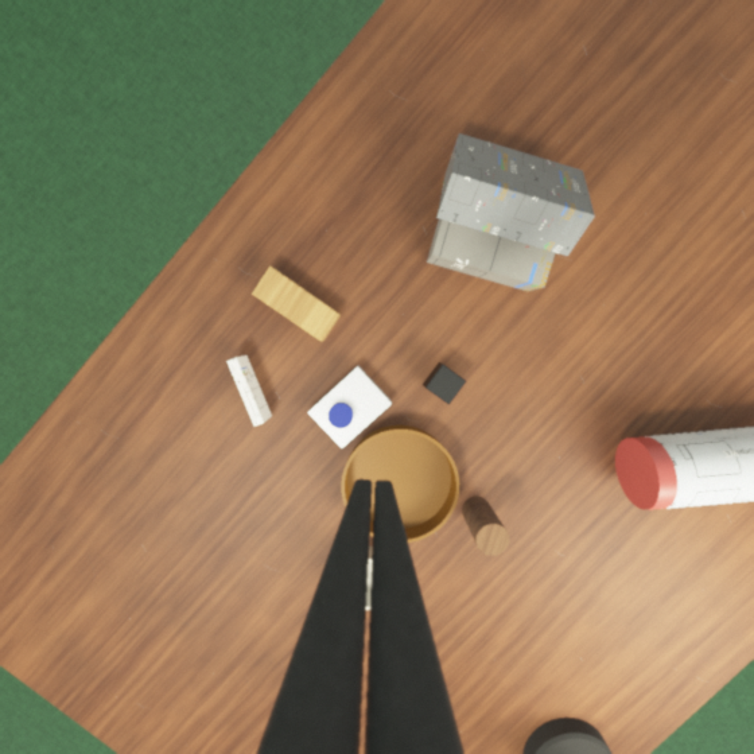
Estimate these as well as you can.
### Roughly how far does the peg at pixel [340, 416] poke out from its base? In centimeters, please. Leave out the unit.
0.7

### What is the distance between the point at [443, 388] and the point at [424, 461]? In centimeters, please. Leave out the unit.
7.9

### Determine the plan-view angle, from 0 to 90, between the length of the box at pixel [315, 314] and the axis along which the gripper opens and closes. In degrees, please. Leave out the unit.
32

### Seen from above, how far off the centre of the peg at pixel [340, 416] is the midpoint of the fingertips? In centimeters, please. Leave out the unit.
3.2

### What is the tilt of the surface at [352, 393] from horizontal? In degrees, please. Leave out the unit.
0

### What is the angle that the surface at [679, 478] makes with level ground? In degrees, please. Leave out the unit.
9

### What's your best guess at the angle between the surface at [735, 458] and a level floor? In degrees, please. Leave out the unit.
32

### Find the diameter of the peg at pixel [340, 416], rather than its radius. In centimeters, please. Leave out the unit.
2.3

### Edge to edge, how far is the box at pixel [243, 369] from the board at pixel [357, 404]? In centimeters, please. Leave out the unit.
3.7

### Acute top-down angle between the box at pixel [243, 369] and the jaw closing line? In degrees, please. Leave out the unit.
67

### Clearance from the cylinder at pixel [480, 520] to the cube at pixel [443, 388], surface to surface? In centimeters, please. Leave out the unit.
10.0

